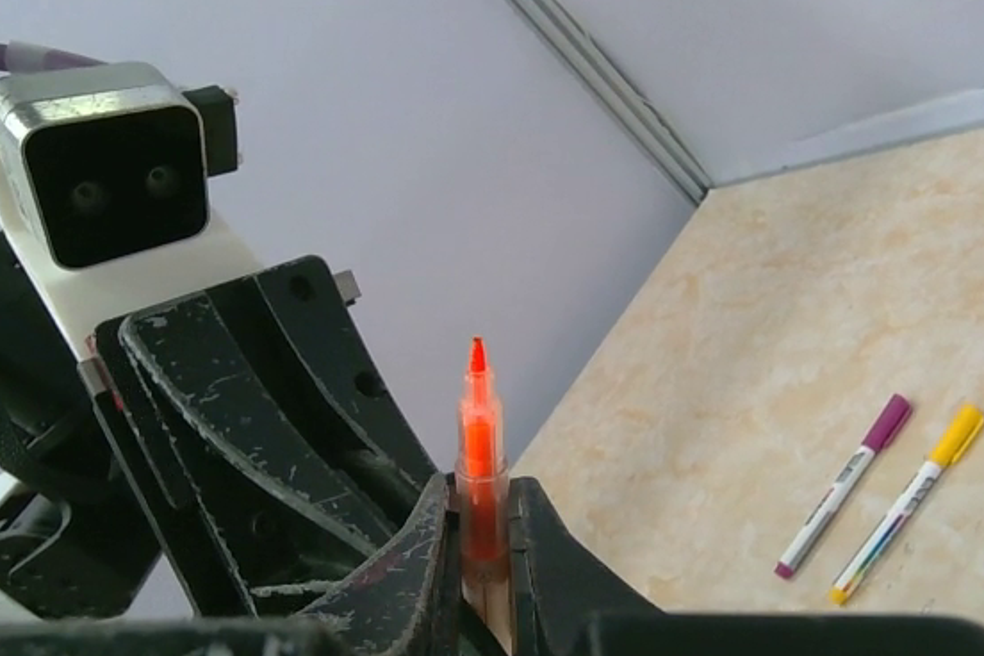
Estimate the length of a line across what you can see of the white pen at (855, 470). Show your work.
Real span: about 13.7 cm
Edge pixels: (782, 576), (904, 400)
Span in the image = sqrt((904 - 782)^2 + (576 - 400)^2) = 214 px
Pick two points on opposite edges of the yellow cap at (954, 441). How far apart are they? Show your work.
Real span: about 4.0 cm
Edge pixels: (939, 464), (978, 408)
Span in the image = sqrt((978 - 939)^2 + (464 - 408)^2) = 68 px
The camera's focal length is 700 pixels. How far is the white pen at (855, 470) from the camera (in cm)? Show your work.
Depth = focal length * real span / span in the image = 700 * 13.7 / 214 = 44.8 cm
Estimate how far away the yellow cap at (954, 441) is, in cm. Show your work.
Depth = focal length * real span / span in the image = 700 * 4.0 / 68 = 41.2 cm
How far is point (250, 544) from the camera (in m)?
0.176
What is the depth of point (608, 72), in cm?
85.9
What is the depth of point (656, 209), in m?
0.927
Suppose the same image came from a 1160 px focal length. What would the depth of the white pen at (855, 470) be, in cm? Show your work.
Depth = focal length * real span / span in the image = 1160 * 13.7 / 214 = 74.3 cm
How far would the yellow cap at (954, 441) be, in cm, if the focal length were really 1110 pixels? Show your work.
Depth = focal length * real span / span in the image = 1110 * 4.0 / 68 = 65.3 cm
